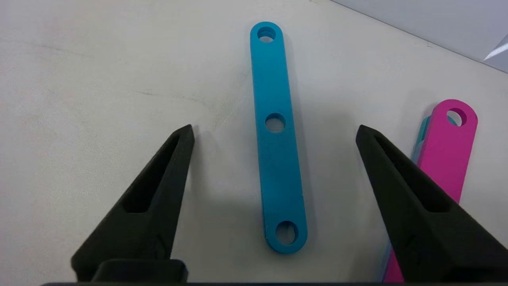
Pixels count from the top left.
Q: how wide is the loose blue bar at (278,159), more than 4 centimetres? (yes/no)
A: no
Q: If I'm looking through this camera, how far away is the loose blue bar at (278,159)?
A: roughly 12 centimetres
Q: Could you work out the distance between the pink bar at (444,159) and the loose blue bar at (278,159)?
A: roughly 7 centimetres
